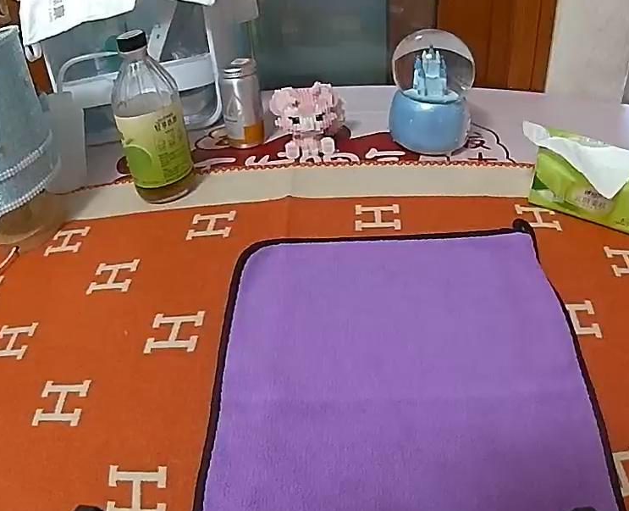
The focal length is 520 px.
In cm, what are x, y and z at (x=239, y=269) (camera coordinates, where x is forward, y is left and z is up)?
(46.9, 6.8, -1.1)

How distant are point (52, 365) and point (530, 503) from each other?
0.40 m

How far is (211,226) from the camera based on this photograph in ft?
1.79

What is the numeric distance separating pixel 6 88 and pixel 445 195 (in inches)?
18.94

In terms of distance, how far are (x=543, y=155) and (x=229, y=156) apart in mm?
378

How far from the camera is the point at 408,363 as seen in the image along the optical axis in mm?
387

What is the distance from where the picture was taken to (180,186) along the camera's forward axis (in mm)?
583

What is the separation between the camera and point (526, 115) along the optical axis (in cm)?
72.9

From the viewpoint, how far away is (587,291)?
44.0 cm

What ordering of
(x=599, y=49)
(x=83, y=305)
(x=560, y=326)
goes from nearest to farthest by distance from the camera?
(x=560, y=326) → (x=83, y=305) → (x=599, y=49)

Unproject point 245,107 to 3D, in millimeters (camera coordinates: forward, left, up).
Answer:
(642, 86, 190)

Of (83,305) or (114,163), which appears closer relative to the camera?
(83,305)

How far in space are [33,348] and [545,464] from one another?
0.44 metres

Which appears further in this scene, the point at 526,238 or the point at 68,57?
the point at 68,57

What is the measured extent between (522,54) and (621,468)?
689 mm

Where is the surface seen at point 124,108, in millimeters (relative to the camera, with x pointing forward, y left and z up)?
(511, 196, 162)

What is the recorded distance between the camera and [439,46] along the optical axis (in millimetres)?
562

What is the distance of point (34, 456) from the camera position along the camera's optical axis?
34.5 cm

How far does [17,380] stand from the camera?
40.5 centimetres

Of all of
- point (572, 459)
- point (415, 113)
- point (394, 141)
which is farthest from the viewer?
point (394, 141)

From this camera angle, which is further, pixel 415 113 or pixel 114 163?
pixel 114 163

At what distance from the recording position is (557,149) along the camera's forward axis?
49.3 cm

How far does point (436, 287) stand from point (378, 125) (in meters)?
0.33
